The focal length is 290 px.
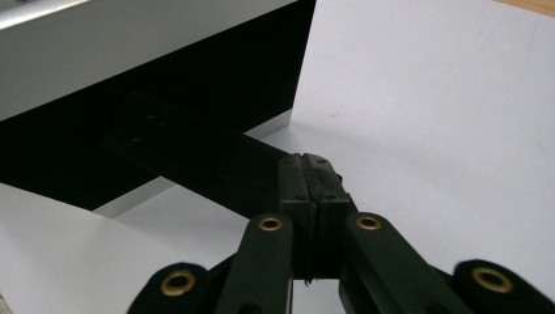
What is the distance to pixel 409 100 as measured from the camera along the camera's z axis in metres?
0.255

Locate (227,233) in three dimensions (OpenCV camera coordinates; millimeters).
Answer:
(-35, 53, 198)

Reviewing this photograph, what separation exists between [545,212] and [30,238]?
0.361 metres

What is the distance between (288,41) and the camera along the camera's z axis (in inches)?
6.34

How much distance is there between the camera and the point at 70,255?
196mm

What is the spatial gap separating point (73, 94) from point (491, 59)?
0.343 m

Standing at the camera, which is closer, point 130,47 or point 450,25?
point 130,47

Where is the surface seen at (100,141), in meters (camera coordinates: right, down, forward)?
(-0.089, -0.007, 0.142)

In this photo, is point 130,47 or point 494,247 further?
point 494,247

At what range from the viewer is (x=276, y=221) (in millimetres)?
72

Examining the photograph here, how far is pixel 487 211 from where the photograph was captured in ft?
0.642

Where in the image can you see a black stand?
[189,157]

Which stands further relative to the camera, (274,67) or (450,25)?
(450,25)

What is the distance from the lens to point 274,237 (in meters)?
0.066

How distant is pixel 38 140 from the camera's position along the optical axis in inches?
4.85

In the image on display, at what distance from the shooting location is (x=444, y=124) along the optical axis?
23.8 cm

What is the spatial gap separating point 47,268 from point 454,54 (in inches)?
15.39

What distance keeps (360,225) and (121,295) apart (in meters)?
0.179
